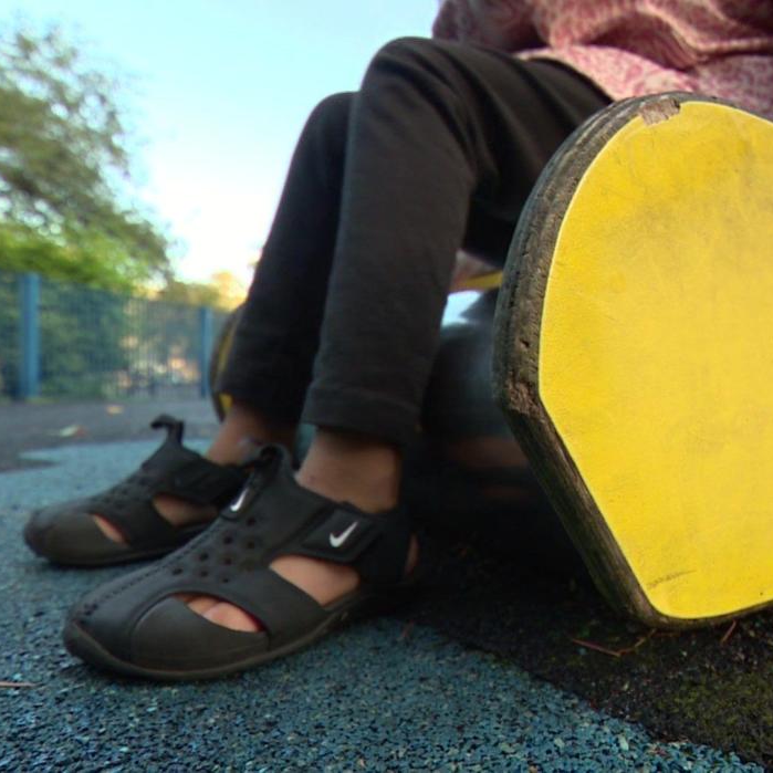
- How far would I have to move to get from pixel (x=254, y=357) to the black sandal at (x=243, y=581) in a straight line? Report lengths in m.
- 0.18 metres
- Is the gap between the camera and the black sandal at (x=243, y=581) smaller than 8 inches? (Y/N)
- N
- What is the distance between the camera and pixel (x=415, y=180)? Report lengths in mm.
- 410 millimetres
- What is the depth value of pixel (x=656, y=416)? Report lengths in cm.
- 31 centimetres
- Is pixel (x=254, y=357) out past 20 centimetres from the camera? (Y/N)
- Y
